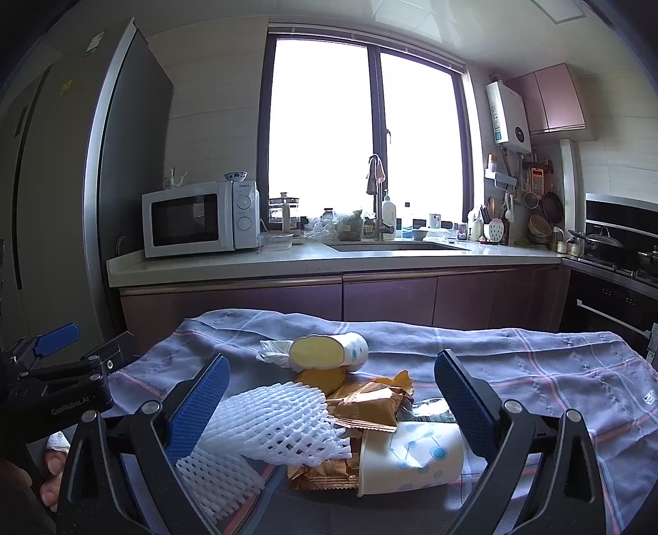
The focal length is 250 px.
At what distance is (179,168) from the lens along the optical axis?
1.01m

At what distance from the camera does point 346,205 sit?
51.41 inches

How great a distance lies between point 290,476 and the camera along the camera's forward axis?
155 mm

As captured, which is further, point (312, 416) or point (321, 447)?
point (312, 416)

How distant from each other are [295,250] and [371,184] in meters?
0.45

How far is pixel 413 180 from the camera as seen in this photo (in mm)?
1458

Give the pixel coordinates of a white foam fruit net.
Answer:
(280, 424)

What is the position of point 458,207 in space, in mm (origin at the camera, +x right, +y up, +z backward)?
(913, 556, -1580)

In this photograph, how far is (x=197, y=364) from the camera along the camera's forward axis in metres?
0.32

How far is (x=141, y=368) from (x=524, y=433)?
0.42 m

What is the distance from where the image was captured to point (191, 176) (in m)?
1.03

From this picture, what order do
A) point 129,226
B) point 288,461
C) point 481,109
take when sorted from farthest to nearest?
point 481,109 > point 129,226 > point 288,461

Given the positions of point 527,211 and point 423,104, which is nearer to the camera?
point 423,104

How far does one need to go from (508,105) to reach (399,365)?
2.04 meters

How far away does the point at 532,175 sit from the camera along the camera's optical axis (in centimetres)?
138.7

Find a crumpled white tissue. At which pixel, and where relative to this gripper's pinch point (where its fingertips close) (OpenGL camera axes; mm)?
(274, 350), offset (-76, -50, -192)

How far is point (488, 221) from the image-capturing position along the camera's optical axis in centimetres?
141.5

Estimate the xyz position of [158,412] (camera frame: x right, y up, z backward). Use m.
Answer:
(-0.052, -0.039, -0.056)

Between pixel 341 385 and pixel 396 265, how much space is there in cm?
55.5
